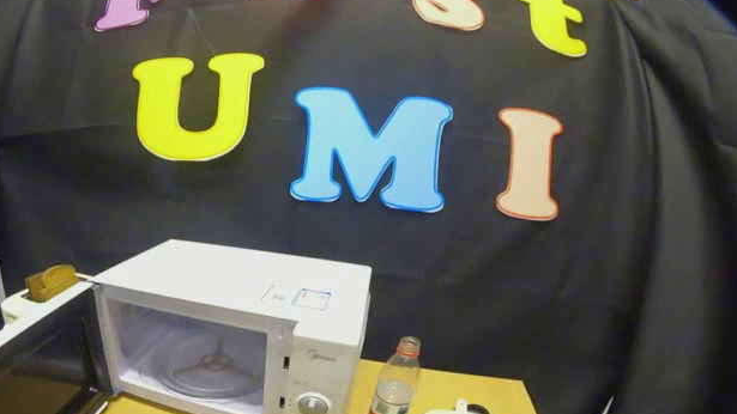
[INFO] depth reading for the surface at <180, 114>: 31.7 inches.
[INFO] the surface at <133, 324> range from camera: 20.1 inches.
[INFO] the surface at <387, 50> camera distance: 32.7 inches.
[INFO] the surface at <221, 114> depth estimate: 31.8 inches.
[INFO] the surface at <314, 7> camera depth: 31.8 inches.
